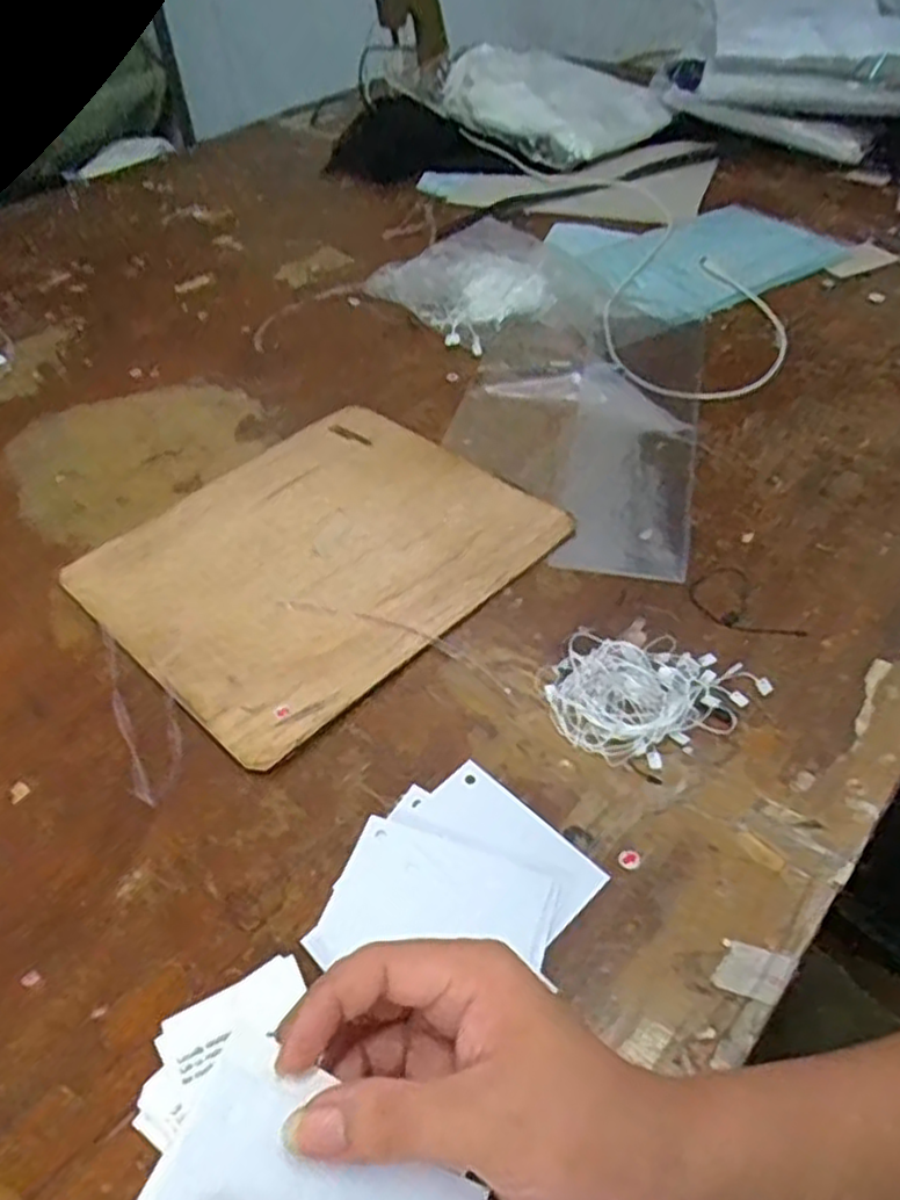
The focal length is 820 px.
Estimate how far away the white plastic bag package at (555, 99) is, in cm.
115.3
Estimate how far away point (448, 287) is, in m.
0.836
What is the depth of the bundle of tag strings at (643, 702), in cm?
47.5
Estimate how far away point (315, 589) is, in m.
0.585
